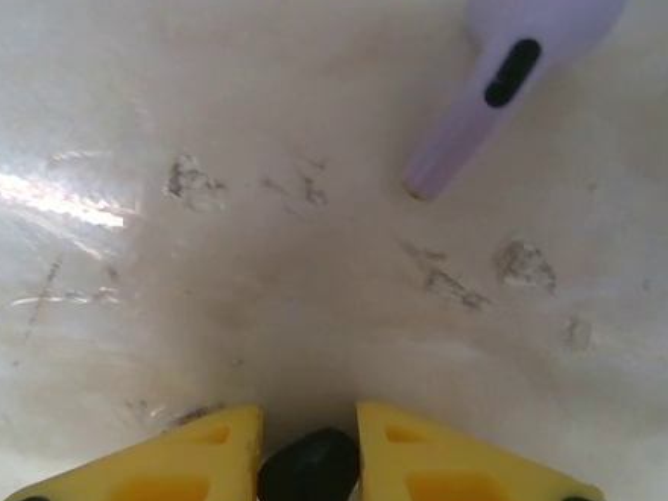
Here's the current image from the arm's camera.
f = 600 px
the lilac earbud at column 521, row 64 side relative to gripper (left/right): right
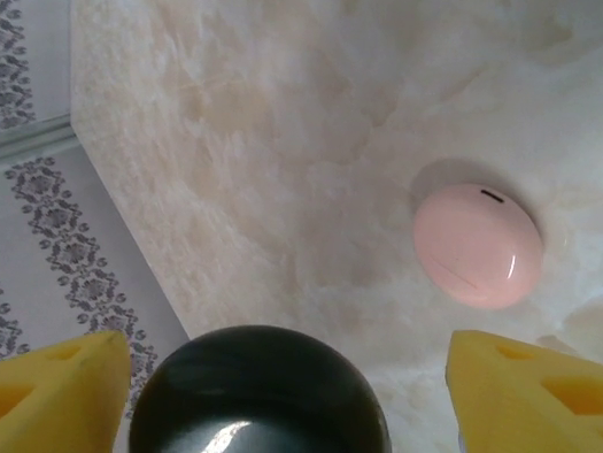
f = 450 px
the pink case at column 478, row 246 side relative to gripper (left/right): right
